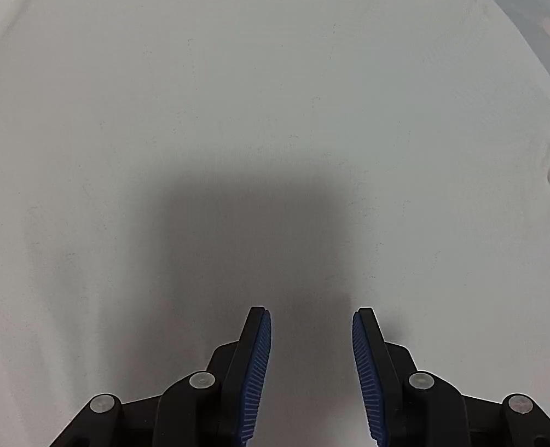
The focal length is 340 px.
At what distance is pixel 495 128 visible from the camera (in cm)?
19.2

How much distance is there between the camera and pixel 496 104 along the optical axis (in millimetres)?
197

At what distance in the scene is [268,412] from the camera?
5.31 inches

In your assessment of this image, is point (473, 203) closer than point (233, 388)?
No

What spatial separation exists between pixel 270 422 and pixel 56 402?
10.1 centimetres

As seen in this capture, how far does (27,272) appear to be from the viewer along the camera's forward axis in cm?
12.1

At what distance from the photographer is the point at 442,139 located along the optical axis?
178mm

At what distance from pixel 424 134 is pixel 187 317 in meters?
0.157

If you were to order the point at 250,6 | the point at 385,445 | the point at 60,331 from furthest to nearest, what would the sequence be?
1. the point at 250,6
2. the point at 60,331
3. the point at 385,445

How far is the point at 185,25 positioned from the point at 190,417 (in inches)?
6.85

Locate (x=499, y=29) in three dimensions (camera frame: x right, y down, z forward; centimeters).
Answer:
(20.0, -18.3, 22.2)

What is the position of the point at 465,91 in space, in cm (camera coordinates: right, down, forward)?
(12.7, -9.2, 19.1)

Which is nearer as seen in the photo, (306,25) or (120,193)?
(120,193)

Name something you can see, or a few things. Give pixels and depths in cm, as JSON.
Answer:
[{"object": "cream shirt", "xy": [210, 89], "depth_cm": 15.1}]

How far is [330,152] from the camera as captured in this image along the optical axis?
0.525 ft

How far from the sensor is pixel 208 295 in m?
0.138

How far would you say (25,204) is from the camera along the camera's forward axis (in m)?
0.124

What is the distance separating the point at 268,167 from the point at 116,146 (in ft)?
0.233
